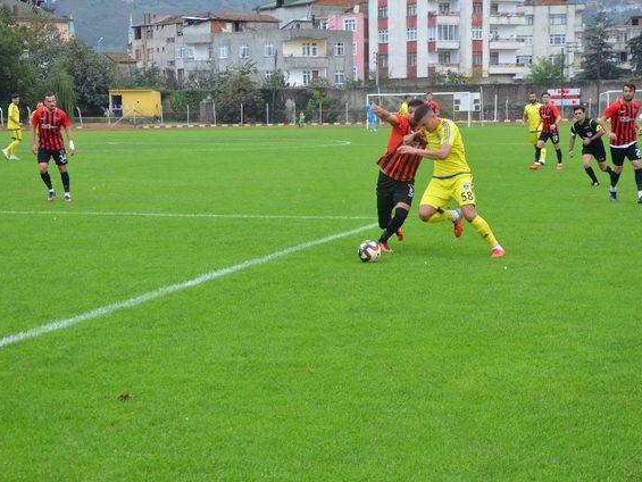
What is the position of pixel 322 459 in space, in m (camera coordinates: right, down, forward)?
(0.01, 1.24, 5.47)

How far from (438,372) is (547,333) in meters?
1.51

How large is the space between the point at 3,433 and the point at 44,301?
387 cm

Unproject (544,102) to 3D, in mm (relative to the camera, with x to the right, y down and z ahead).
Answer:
(6572, -4053, 28434)

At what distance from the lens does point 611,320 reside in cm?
856

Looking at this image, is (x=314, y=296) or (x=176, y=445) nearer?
(x=176, y=445)

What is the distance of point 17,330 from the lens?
8469 mm

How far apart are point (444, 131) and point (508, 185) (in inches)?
418

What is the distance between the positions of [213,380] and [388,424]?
1.51 meters

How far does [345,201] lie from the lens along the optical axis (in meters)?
19.0

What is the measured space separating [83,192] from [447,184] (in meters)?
11.5

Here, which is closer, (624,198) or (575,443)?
(575,443)

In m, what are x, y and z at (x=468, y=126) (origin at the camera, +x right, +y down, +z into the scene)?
(10.32, -7.98, 67.66)

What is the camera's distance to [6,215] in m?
17.3

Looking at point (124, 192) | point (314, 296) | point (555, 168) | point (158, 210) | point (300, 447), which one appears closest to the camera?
point (300, 447)

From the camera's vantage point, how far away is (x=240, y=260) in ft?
39.4

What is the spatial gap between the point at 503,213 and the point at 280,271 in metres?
6.78

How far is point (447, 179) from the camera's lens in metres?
12.4

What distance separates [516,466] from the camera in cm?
535

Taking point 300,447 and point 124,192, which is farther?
point 124,192

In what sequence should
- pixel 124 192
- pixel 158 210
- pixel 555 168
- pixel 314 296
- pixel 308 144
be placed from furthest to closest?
pixel 308 144 → pixel 555 168 → pixel 124 192 → pixel 158 210 → pixel 314 296

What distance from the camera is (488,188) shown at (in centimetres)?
2169

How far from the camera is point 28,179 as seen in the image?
2540 centimetres
